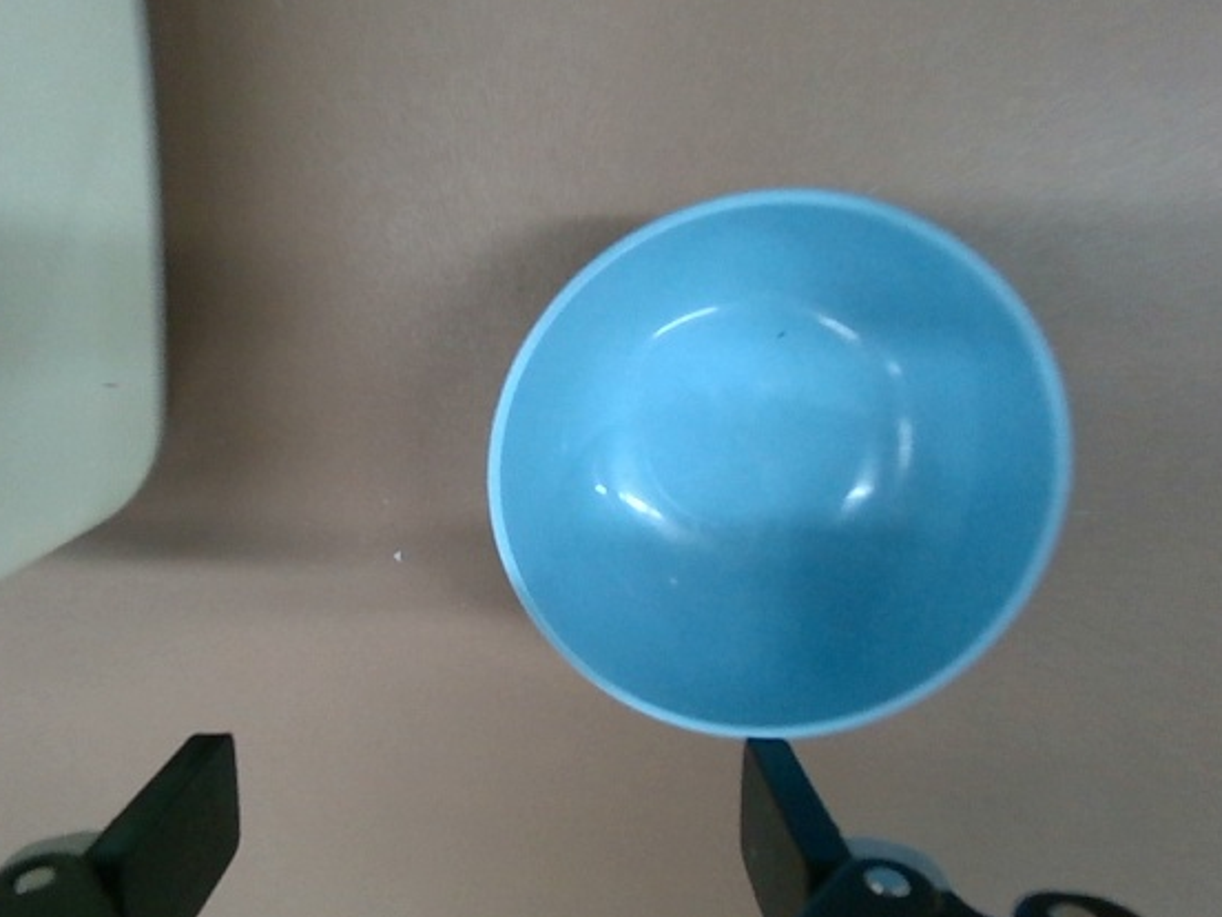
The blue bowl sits 0.24 m from the camera.
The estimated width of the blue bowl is 0.13 m.
